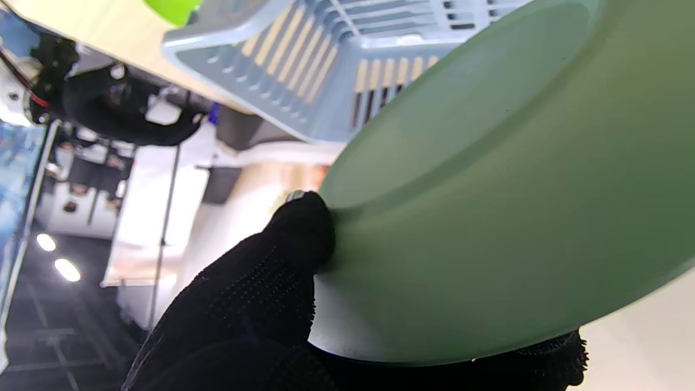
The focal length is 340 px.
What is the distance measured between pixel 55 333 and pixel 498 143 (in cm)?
496.6

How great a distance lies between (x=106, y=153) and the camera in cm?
325.0

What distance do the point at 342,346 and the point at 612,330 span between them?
46.4cm

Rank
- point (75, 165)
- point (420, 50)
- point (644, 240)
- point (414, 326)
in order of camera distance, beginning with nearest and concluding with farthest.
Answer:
point (644, 240) → point (414, 326) → point (420, 50) → point (75, 165)

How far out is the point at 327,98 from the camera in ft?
1.636

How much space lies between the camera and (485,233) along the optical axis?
7.7 centimetres

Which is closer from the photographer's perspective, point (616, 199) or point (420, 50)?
point (616, 199)

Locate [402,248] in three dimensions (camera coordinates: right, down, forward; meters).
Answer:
(0.014, 0.014, 0.088)

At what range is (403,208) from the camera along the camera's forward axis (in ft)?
0.293

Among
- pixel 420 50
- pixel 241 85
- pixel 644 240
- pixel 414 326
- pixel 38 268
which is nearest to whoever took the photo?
pixel 644 240

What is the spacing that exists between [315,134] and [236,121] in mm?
781

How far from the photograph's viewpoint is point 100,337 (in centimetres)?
380.4

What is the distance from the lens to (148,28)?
2.235ft

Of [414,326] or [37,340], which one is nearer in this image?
[414,326]

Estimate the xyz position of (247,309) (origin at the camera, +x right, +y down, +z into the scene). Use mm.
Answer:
(-20, 23, 68)

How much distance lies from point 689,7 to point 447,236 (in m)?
0.070

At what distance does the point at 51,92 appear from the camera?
39.5cm

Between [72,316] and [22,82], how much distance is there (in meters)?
4.835

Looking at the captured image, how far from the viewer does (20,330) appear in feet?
10.950

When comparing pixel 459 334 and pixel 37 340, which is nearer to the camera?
pixel 459 334

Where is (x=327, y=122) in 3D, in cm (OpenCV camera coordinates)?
(-3.0, -10.6, 50.7)

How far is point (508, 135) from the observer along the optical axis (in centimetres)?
7.9

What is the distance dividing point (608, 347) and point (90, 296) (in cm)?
551.9
